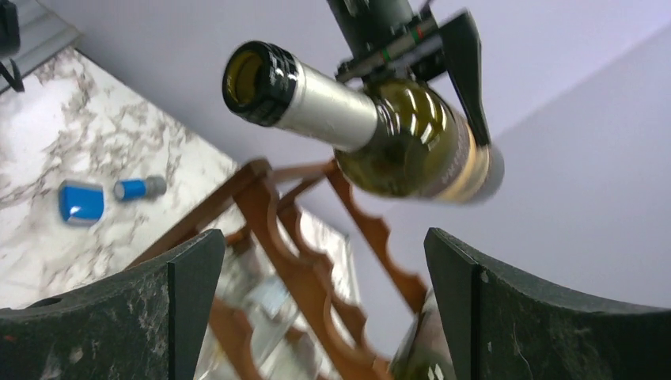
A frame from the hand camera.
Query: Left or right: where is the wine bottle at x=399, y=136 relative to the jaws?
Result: Right, judging by the image.
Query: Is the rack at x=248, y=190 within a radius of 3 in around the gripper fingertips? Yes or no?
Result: no
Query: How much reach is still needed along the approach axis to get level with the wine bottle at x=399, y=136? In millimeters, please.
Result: The wine bottle at x=399, y=136 is 60 mm ahead.
